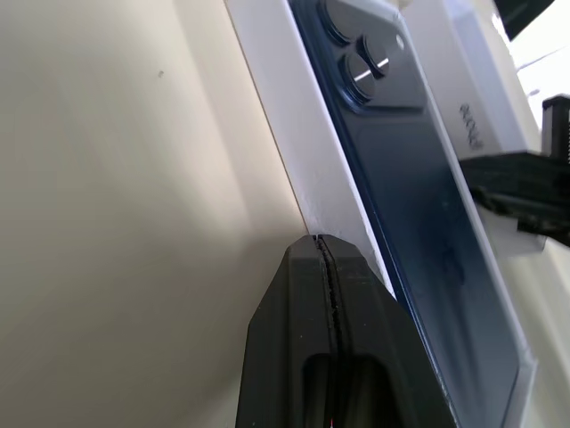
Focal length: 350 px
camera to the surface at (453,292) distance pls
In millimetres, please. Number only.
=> 117
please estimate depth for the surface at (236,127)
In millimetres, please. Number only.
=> 99
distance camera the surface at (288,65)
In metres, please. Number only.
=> 0.10
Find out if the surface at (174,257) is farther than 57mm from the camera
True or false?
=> true
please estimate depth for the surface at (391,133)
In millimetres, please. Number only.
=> 122
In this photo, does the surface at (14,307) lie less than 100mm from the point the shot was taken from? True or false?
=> true
